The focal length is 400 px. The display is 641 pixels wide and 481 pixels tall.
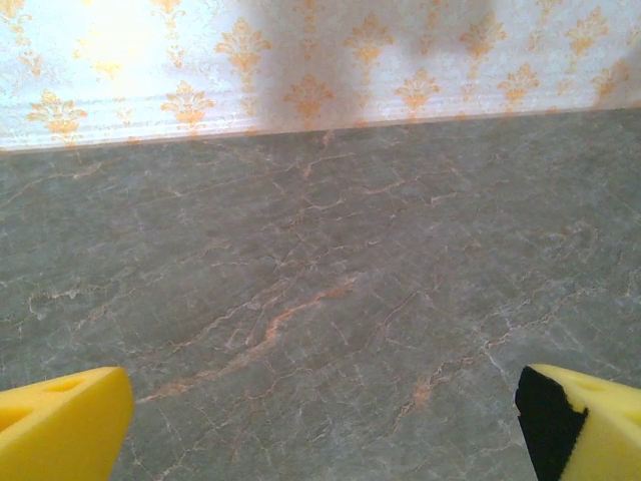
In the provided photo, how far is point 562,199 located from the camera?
0.411 metres

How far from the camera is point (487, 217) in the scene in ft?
1.274

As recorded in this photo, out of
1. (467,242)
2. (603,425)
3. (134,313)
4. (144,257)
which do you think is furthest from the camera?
(467,242)

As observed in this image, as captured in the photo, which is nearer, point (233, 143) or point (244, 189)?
point (244, 189)

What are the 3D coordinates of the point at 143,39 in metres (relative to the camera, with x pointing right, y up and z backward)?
(-0.178, 0.208, -0.403)

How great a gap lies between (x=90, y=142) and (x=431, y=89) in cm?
42.5

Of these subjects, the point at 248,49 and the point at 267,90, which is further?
the point at 267,90

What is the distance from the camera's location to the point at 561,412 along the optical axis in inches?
3.08

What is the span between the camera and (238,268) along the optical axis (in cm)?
33.4

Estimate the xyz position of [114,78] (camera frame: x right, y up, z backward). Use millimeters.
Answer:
(-217, 176, -423)

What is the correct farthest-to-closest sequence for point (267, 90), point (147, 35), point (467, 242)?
point (267, 90), point (147, 35), point (467, 242)

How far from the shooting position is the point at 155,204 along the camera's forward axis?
0.389m

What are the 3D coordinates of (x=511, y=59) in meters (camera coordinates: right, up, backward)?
(0.250, 0.232, -0.498)

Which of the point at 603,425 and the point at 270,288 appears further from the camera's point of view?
the point at 270,288

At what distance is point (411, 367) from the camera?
10.84 inches

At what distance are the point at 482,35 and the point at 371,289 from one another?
0.357 metres

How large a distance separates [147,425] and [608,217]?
0.449 metres

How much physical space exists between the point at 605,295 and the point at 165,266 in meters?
0.369

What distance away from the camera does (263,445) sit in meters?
0.237

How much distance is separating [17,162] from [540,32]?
0.632m

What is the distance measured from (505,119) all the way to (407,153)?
17.5 cm

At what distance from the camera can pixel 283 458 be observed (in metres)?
0.232

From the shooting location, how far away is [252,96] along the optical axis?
1.532 feet
